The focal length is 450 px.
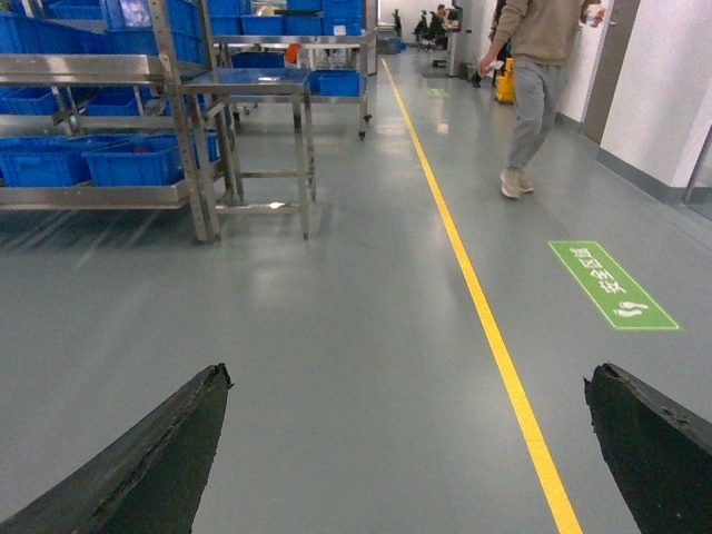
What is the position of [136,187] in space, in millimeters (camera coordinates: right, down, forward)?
(-1027, -401, 2023)

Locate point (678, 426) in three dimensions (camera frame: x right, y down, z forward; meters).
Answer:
(0.056, 0.027, 0.079)

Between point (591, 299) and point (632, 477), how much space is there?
202.7cm

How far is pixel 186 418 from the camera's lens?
0.080 meters

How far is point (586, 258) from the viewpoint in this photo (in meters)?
2.219

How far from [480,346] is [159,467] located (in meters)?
1.633

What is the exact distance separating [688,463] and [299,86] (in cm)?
211.2

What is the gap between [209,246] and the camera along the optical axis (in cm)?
231.8

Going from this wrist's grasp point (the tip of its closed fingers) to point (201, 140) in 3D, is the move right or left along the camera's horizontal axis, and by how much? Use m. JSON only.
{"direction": "left", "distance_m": 0.762}

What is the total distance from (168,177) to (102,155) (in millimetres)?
278

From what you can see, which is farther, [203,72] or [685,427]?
[203,72]

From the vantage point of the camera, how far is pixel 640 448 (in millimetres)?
83

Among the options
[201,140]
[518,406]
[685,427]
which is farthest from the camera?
[201,140]

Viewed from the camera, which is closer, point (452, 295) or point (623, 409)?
point (623, 409)

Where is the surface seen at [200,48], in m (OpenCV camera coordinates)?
(-0.892, -1.252, 2.452)

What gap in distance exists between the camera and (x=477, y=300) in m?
1.881

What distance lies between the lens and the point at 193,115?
2.039 meters

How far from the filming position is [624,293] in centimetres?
194.0

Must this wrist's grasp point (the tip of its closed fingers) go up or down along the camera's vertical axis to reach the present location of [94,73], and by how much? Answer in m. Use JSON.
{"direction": "up", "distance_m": 0.822}

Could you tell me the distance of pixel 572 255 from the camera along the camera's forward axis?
2.242 metres

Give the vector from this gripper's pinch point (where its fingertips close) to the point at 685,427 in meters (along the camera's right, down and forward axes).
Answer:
(0.048, 0.004, -0.022)

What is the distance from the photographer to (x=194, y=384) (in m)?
0.090

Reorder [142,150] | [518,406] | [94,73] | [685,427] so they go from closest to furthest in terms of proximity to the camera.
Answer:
[685,427], [518,406], [94,73], [142,150]

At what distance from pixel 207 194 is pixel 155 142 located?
1.587 ft

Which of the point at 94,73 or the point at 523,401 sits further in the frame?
the point at 94,73

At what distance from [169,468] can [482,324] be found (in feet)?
5.720

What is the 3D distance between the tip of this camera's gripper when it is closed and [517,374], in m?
1.522
